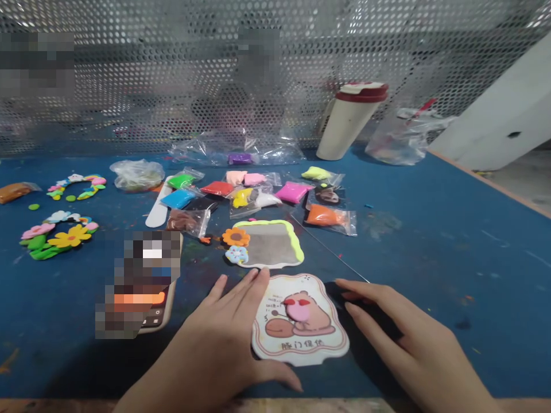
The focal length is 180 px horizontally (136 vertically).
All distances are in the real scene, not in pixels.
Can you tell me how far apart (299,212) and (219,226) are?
0.151 meters

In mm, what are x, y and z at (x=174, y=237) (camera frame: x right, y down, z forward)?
(-163, 67, 268)

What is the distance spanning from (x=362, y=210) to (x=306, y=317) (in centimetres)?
25.7

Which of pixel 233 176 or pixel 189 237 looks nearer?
pixel 189 237

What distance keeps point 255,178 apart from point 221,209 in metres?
0.124

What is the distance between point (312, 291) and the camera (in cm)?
24.1

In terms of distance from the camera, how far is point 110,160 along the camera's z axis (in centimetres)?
43.1

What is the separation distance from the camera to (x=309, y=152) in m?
0.533

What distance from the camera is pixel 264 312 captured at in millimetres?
211

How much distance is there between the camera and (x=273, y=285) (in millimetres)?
236

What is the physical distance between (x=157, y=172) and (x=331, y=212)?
1.225 ft

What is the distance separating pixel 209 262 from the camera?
0.251m

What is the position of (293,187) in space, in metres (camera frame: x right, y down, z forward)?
(0.034, -0.053, 0.390)

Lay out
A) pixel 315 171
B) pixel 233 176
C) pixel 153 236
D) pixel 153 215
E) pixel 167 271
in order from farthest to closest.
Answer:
pixel 315 171 → pixel 233 176 → pixel 153 215 → pixel 153 236 → pixel 167 271

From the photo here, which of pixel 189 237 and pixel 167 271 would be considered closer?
pixel 167 271

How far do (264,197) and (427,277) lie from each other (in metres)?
0.270

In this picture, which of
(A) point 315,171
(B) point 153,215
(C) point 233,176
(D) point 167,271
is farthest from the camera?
(A) point 315,171

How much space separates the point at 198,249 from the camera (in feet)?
0.868

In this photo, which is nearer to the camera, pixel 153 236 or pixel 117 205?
pixel 153 236

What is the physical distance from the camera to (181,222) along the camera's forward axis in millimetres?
271

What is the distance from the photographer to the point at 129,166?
1.086ft

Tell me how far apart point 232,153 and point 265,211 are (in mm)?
250

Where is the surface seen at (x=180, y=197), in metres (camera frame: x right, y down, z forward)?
(-0.182, -0.023, 0.323)
